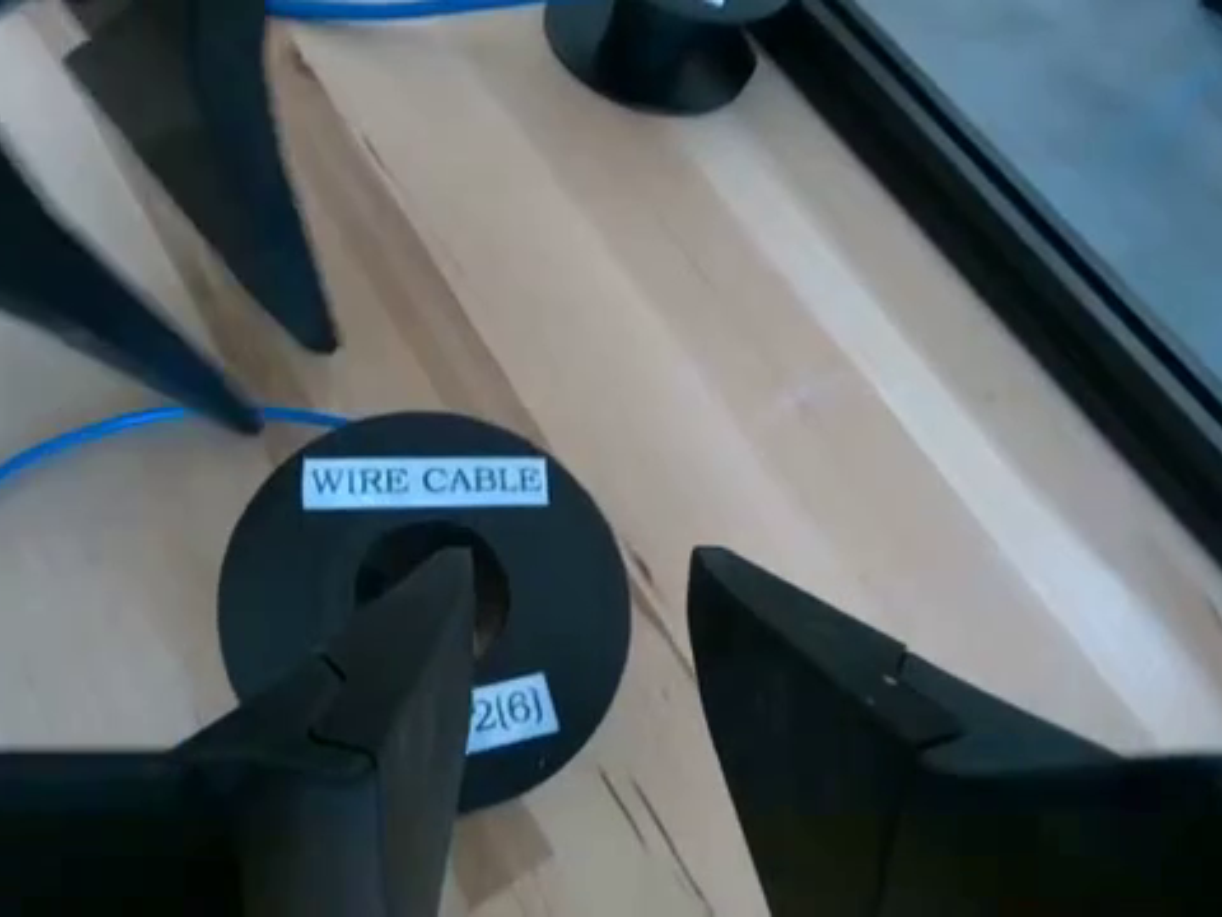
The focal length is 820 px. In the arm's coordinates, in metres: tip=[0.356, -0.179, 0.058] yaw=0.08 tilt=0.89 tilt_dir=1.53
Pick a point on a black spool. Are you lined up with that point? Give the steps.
Black spool: at (566, 566)
Going straight down, the gripper lands at: (561, 625)
Gap right in the picture ≈ 0.002 m
Gap up in the picture ≈ 0.009 m
Picture right, in the arm's axes = (cos(yaw), sin(yaw)) = (cos(0.08), sin(0.08)) = (0.997, 0.080)
Picture up, in the arm's axes = (-sin(yaw), cos(yaw)) = (-0.080, 0.997)
Move = gap right × picture right + gap up × picture up = 0.002 × (0.997, 0.080) + 0.009 × (-0.080, 0.997) = (0.001, 0.009) m
Goal = tip + move = (0.356, -0.179) + (0.001, 0.009) = (0.357, -0.170) m
Distance to move = √(0.001² + 0.009²) = 0.009 m
Lined up (within 0.02 m)? 0.009 < 0.02, so yes
